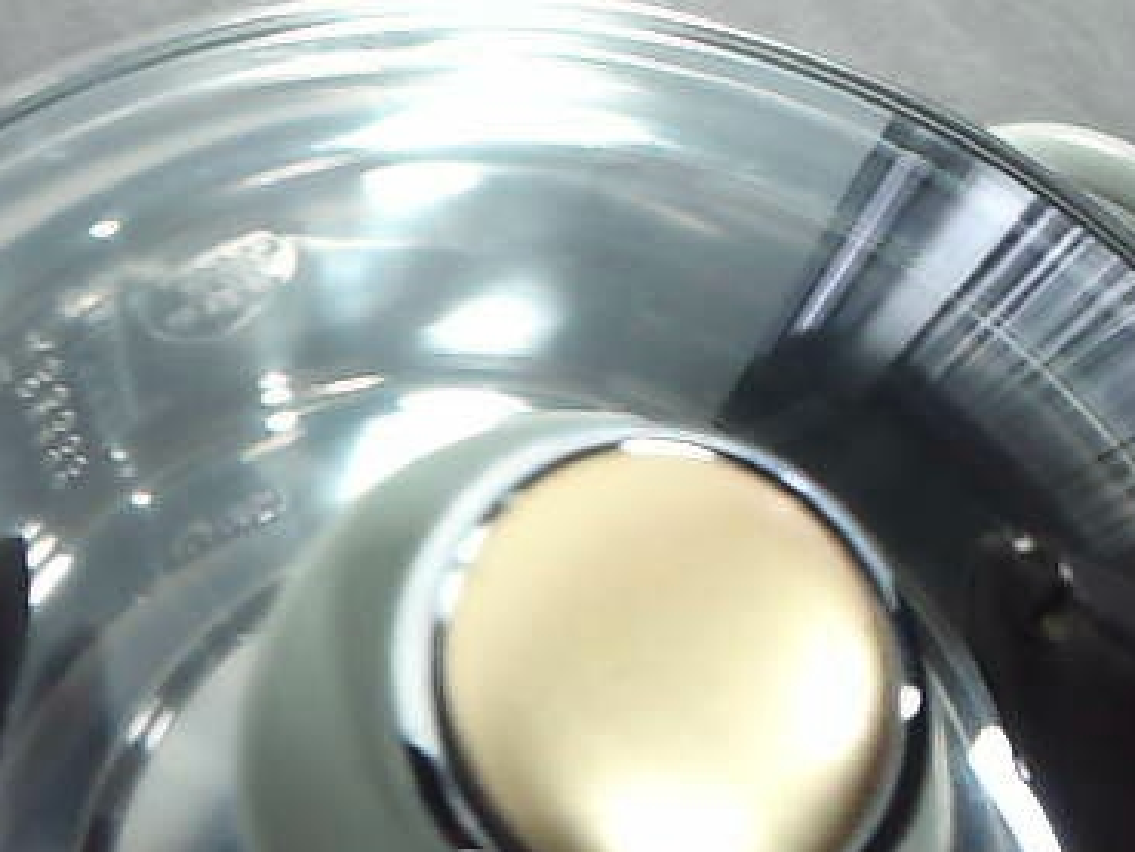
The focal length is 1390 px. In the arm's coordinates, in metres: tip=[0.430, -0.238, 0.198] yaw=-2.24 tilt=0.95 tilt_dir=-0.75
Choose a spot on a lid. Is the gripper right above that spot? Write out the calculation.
Lid: at (272, 296)
Where the gripper would land: (504, 575)
Error right in the picture: about -0.031 m
Error up in the picture: about 0.075 m
Picture right, in the arm's axes = (cos(yaw), sin(yaw)) = (cos(-2.24), sin(-2.24)) = (-0.620, -0.784)
Picture up, in the arm's axes = (-sin(yaw), cos(yaw)) = (0.784, -0.620)
Move = error right * picture right + error up * picture up = -0.031 * (-0.620, -0.784) + 0.075 * (0.784, -0.620) = (0.078, -0.022) m
New position = tip + move = (0.430, -0.238) + (0.078, -0.022) = (0.508, -0.260) m
Distance to move = sqrt(0.078^2 + (-0.022)^2) = 0.081 m
Lined up (within 0.02 m)? 0.081 >= 0.02, so no
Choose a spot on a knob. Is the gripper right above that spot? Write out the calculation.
Knob: at (669, 693)
Where the gripper would land: (504, 575)
Error right in the picture: about 0.013 m
Error up in the picture: about -0.014 m
Picture right, in the arm's axes = (cos(yaw), sin(yaw)) = (cos(-2.24), sin(-2.24)) = (-0.620, -0.784)
Picture up, in the arm's axes = (-sin(yaw), cos(yaw)) = (0.784, -0.620)
Move = error right * picture right + error up * picture up = 0.013 * (-0.620, -0.784) + (-0.014) * (0.784, -0.620) = (-0.019, -0.002) m
New position = tip + move = (0.430, -0.238) + (-0.019, -0.002) = (0.411, -0.240) m
Distance to move = sqrt((-0.019)^2 + (-0.002)^2) = 0.019 m
Lined up (within 0.02 m)? 0.019 < 0.02, so yes
